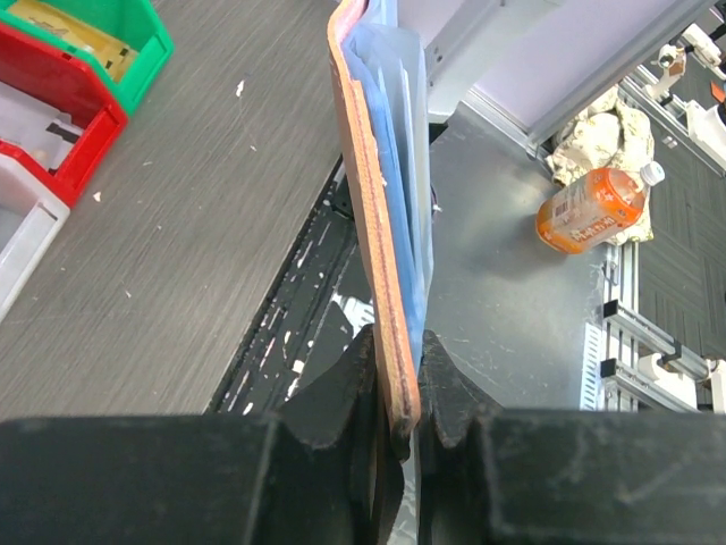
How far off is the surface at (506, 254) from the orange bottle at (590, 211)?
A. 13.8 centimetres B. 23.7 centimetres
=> A
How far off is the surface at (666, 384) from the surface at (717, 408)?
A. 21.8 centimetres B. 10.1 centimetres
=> B
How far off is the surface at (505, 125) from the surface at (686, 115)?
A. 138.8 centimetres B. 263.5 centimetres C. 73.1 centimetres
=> C
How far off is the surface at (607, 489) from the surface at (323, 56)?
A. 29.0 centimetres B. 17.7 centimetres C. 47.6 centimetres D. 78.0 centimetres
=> D
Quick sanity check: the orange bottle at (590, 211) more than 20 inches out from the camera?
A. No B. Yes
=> B
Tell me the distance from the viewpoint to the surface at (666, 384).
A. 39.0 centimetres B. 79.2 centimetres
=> B
